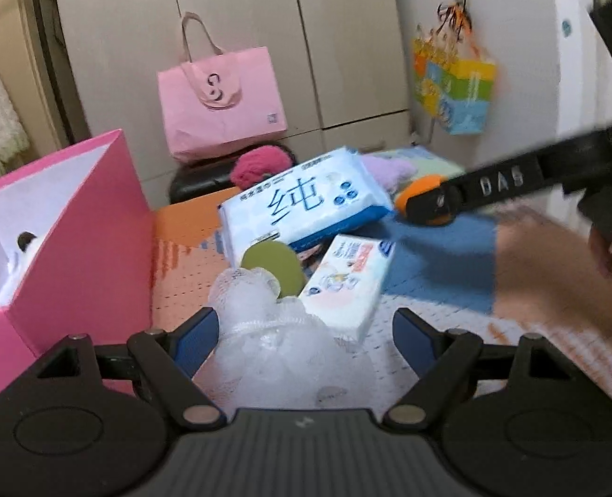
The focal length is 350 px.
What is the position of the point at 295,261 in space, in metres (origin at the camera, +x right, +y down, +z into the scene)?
(-0.006, 0.008, 0.219)

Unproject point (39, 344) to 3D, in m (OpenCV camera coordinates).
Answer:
(-0.085, 0.032, 0.085)

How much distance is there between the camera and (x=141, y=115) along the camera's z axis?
880 mm

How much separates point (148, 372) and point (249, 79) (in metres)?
0.906

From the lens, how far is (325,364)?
11.5 centimetres

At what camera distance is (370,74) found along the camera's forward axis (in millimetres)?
1045

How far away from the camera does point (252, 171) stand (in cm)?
30.4

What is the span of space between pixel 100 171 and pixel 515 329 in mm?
273

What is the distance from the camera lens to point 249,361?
0.379 ft

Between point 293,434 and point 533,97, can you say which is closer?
point 293,434

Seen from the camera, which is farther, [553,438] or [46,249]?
[46,249]

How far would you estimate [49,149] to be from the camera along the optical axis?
907 mm

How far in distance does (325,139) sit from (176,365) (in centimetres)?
110.4

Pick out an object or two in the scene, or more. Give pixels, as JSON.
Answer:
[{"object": "white mesh pouf", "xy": [279, 341]}]

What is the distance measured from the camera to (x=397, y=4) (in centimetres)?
96.5

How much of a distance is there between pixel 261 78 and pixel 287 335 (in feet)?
2.873

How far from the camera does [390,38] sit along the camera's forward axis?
3.277 ft

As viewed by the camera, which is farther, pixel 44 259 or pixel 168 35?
pixel 168 35
